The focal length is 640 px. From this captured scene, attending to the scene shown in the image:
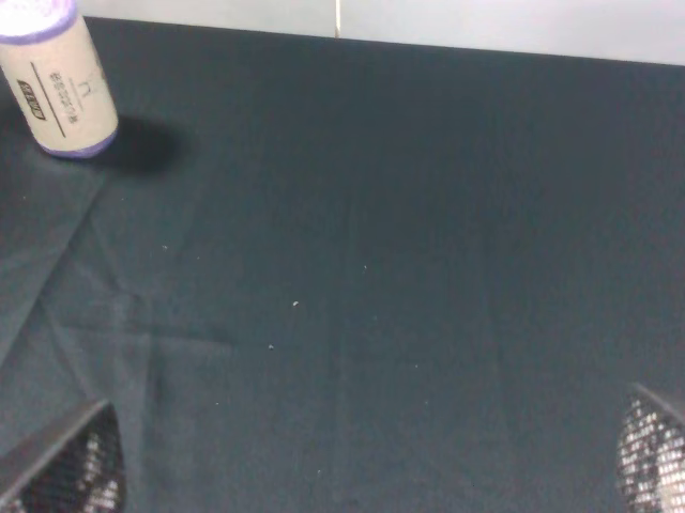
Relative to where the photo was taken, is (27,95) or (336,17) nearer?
(27,95)

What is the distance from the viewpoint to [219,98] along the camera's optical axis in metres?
0.579

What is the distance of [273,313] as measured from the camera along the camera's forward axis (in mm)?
428

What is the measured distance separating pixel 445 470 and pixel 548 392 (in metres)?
0.084

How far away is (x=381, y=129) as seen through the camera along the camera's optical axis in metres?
0.556

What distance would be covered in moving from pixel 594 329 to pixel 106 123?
0.394 meters

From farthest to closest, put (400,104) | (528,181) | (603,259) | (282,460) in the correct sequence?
(400,104) → (528,181) → (603,259) → (282,460)

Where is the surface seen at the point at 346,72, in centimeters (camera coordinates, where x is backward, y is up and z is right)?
(-61.1, 17.8, 0.6)

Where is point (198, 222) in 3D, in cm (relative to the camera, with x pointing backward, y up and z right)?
(-47.9, 2.8, -10.5)

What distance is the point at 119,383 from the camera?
0.392m

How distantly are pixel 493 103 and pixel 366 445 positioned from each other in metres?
0.348

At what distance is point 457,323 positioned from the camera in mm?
427

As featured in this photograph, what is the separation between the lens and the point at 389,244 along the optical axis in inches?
18.52

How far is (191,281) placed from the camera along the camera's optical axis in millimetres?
443

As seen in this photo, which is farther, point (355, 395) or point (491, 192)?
point (491, 192)

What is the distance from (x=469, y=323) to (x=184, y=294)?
192mm

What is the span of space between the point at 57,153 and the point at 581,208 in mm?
411

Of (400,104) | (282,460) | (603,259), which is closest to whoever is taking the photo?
(282,460)

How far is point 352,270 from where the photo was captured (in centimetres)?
45.3

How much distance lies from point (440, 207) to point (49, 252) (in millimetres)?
286

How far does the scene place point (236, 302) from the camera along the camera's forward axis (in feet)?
1.419

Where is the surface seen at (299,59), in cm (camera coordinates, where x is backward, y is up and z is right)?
(-62.3, 19.4, -3.9)
